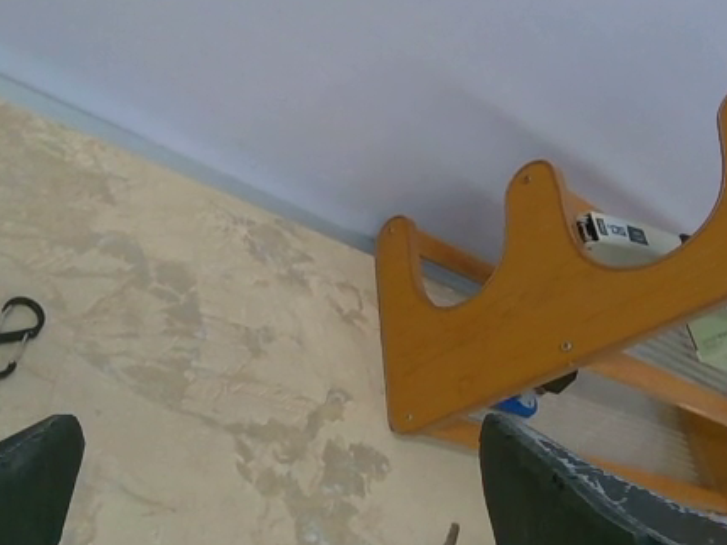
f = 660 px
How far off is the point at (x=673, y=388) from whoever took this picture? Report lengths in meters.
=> The camera is 0.453 m from the point at (x=673, y=388).
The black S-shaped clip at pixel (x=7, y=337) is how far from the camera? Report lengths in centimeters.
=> Its depth is about 32.8 cm.
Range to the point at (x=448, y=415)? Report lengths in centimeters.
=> 44.4 cm from the camera.
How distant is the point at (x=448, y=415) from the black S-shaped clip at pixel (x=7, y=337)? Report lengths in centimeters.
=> approx 27.7 cm
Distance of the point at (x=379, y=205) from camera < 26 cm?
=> No.
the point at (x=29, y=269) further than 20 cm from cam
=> Yes.
